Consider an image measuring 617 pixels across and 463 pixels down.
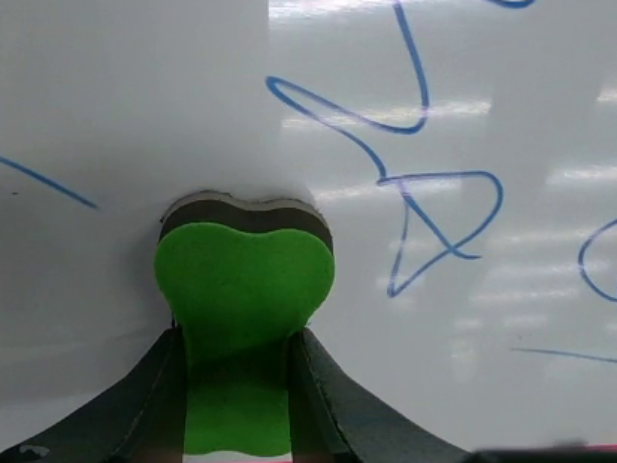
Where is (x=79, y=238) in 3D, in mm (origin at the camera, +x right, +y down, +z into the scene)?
(-53, 1, 131)

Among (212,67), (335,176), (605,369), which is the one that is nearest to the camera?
(212,67)

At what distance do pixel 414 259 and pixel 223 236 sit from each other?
0.188ft

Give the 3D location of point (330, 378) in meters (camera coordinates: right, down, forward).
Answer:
(0.004, 0.027, 0.107)

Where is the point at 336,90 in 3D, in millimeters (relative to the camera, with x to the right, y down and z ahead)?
(6, -30, 131)

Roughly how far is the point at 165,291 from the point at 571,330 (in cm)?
13.0

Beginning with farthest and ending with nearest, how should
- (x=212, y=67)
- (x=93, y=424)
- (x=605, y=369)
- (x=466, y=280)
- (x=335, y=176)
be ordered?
(x=605, y=369)
(x=466, y=280)
(x=335, y=176)
(x=212, y=67)
(x=93, y=424)

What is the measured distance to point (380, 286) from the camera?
0.160 m

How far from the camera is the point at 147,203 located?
5.15 inches

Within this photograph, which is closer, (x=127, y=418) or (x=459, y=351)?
(x=127, y=418)

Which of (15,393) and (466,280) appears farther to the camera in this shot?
(466,280)

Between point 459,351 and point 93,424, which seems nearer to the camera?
point 93,424

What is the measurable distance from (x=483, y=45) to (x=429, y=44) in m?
0.013

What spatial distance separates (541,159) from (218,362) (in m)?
0.095

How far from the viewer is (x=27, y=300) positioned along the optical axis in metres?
0.134

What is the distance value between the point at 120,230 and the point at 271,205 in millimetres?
36

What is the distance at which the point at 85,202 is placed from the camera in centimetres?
12.7

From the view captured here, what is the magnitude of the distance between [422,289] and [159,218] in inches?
2.94

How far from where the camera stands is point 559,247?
170 millimetres

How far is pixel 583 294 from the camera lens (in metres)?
0.182

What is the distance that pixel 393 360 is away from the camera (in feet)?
0.573

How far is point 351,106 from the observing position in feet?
0.437

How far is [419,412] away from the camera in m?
0.188
